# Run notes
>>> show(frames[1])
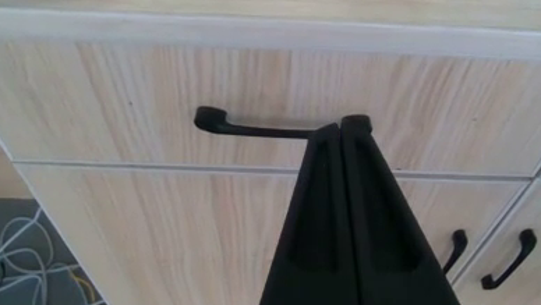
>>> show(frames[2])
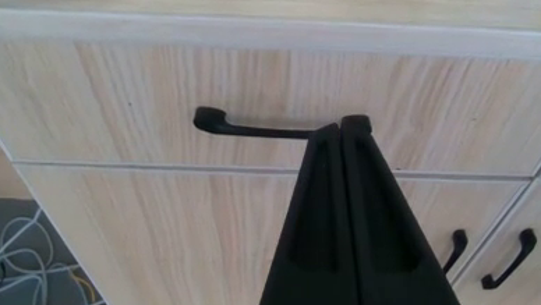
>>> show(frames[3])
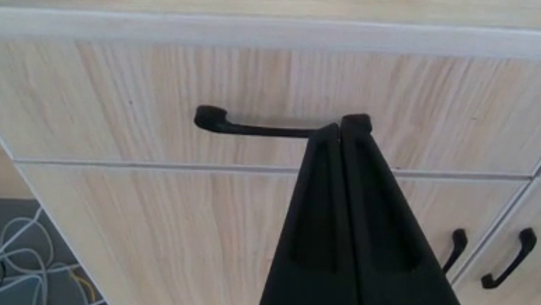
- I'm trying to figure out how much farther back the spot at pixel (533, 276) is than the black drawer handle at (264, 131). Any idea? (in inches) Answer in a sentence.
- The depth of the spot at pixel (533, 276) exceeds that of the black drawer handle at (264, 131) by 8.4 inches.
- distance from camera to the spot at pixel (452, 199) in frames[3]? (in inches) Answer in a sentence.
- The spot at pixel (452, 199) in frames[3] has a depth from the camera of 16.2 inches.
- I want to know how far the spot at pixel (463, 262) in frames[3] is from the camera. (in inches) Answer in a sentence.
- By my estimate, the spot at pixel (463, 262) in frames[3] is 20.0 inches from the camera.
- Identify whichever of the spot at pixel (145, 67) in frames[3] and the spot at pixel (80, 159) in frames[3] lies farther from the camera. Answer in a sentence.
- Comparing how far the spot at pixel (145, 67) in frames[3] and the spot at pixel (80, 159) in frames[3] are from the camera, the farther is the spot at pixel (80, 159) in frames[3].
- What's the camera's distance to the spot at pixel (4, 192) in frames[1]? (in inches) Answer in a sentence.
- In camera coordinates, the spot at pixel (4, 192) in frames[1] has a depth of 51.4 inches.
